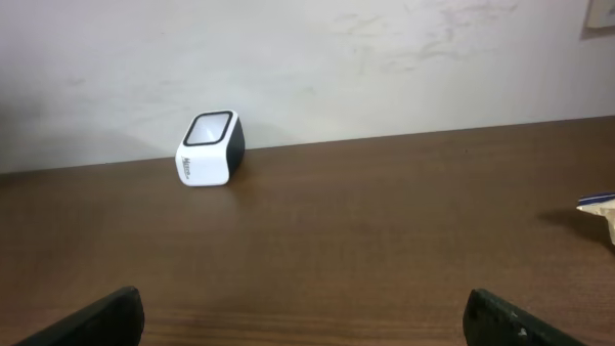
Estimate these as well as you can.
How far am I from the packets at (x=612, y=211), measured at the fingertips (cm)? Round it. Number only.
35
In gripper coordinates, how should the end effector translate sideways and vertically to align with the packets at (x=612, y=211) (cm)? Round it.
right: 28, down: 8
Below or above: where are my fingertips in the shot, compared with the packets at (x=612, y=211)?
below
